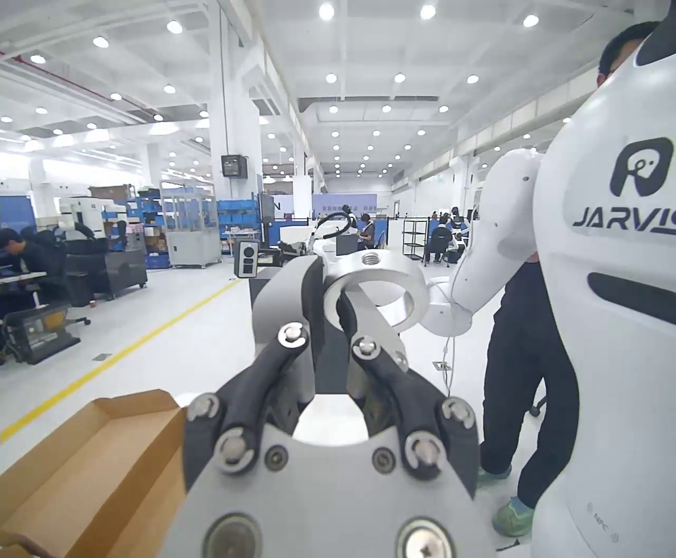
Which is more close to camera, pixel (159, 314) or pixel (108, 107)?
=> Closer: pixel (159, 314)
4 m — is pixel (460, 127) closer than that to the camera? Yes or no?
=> No.
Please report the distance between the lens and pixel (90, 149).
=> Somewhere near 5.97 m.
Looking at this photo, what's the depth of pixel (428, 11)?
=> Maybe 3.86 m.
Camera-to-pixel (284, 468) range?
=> Looks like 0.06 m.
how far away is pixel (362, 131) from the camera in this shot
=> Approximately 7.24 m.
